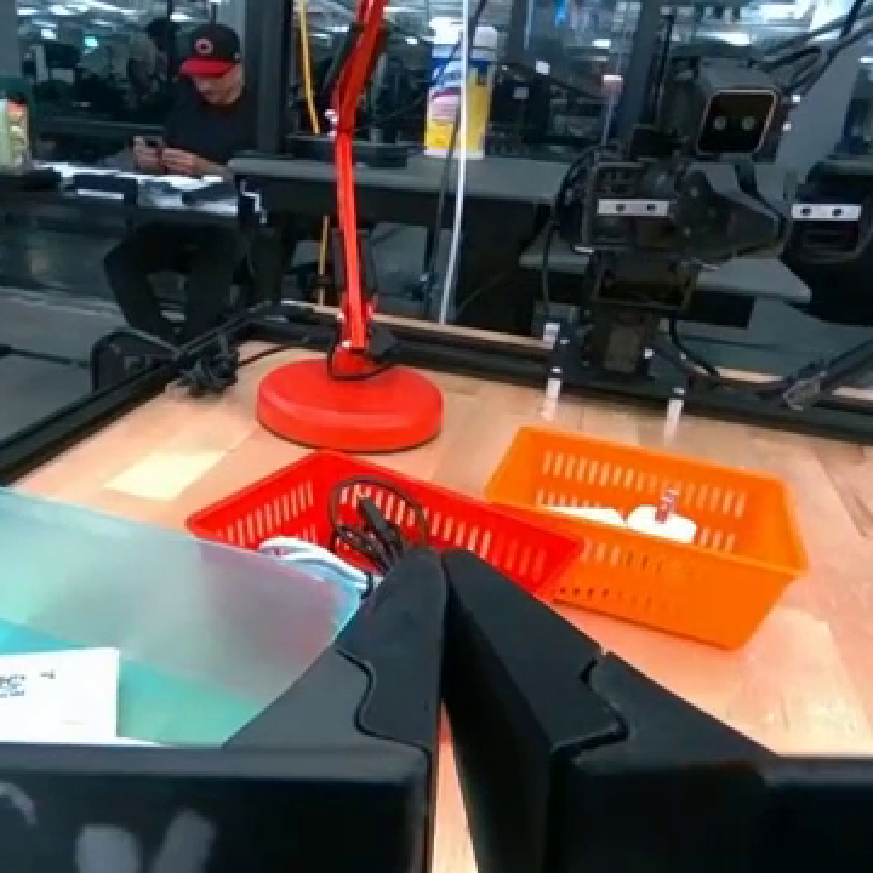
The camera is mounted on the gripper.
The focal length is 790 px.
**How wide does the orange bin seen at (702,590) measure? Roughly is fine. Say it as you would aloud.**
thirteen centimetres

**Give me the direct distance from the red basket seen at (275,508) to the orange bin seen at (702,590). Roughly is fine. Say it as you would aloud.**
twenty-one centimetres

